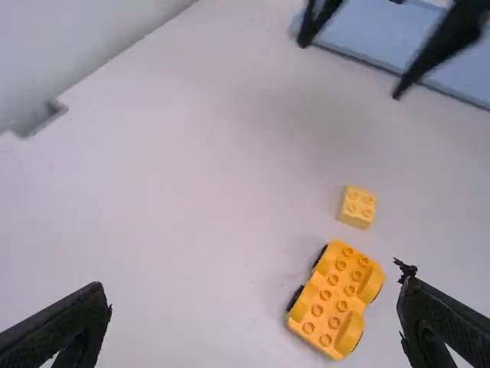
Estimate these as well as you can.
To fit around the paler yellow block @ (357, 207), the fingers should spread 1.4 in.
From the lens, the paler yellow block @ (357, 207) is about 12.4 in away.
